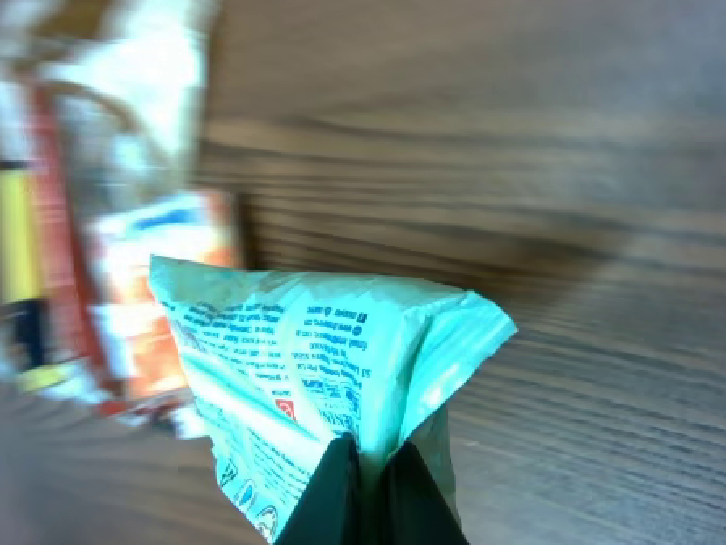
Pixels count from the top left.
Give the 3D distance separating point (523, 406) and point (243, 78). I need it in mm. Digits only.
165

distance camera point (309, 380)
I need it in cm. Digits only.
10.6

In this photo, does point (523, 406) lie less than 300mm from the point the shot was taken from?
yes

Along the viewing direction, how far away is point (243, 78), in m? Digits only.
0.213

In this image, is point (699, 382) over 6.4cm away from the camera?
yes

